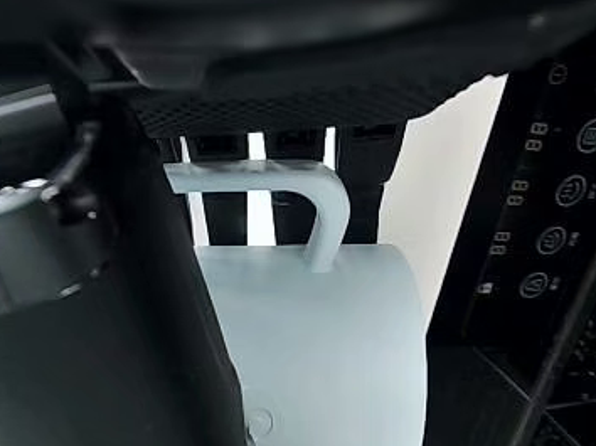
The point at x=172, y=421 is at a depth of 2.7in.
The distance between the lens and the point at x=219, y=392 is 3.0in.
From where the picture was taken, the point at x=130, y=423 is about 2.6in away.
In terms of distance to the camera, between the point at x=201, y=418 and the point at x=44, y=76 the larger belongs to the point at x=201, y=418.
